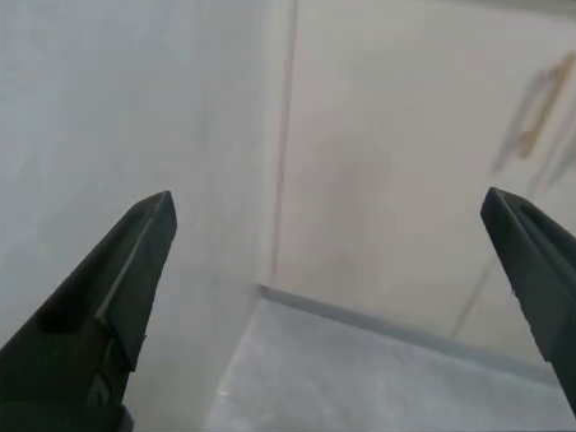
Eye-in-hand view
the surface at column 311, row 214 distance from the surface at column 260, row 235: 130 mm.
the surface at column 506, row 117-the surface at column 311, row 323 closer to camera: The surface at column 506, row 117.
the surface at column 311, row 214 distance from lens: 797 mm.
Distance (the surface at column 414, row 268, the surface at column 506, row 117): 332 mm.
the surface at column 377, row 87 depth from viewpoint: 617 mm.
